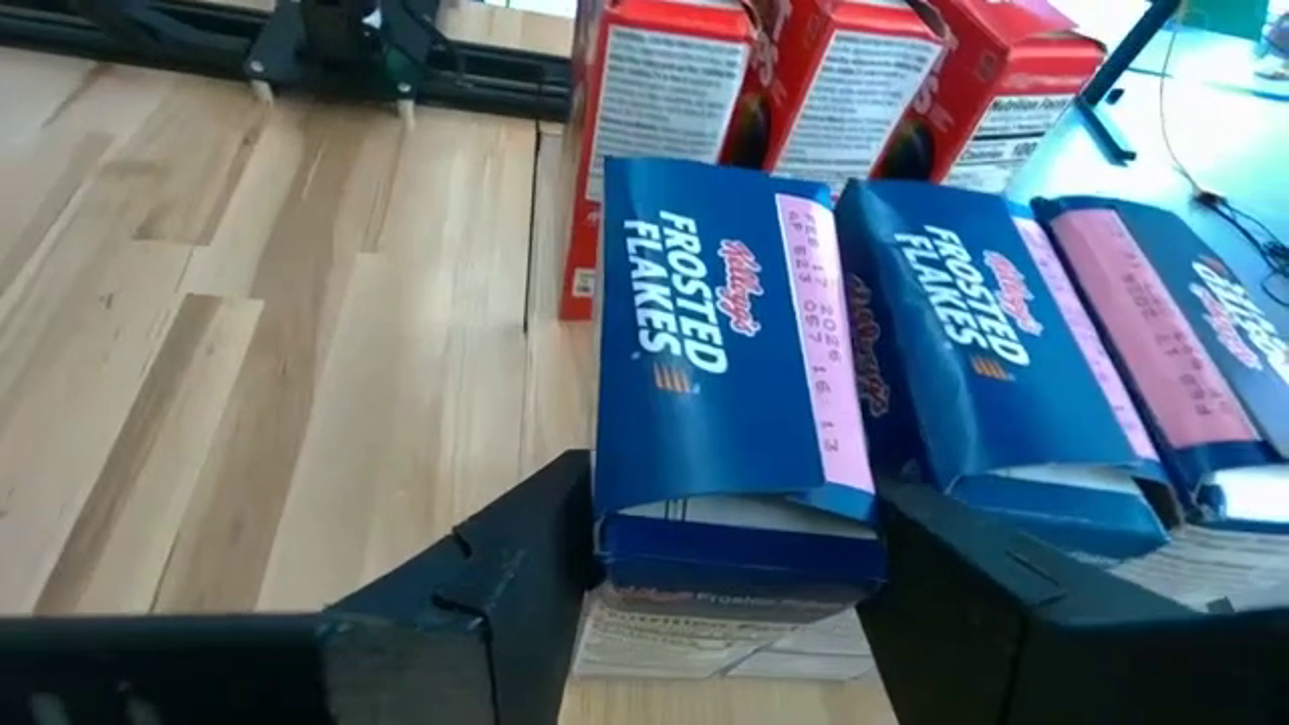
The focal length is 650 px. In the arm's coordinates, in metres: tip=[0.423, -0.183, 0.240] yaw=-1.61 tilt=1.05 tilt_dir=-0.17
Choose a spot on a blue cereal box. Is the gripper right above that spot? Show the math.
Blue cereal box: at (715, 635)
Spot straight below the gripper: (720, 473)
Error right in the image ~ 0.004 m
Error up in the image ~ -0.020 m
Image right, in the arm's axes = (cos(yaw), sin(yaw)) = (cos(-1.61), sin(-1.61)) = (-0.039, -0.999)
Image up, in the arm's axes = (-sin(yaw), cos(yaw)) = (0.999, -0.039)
Move = error right * image right + error up * image up = 0.004 * (-0.039, -0.999) + (-0.020) * (0.999, -0.039) = (-0.020, -0.003) m
Target = tip + move = (0.423, -0.183) + (-0.020, -0.003) = (0.403, -0.186) m
Length of the move = sqrt((-0.020)**2 + (-0.003)**2) = 0.02022 m
Lined up (within 0.02 m)? 0.02022 >= 0.02, so no
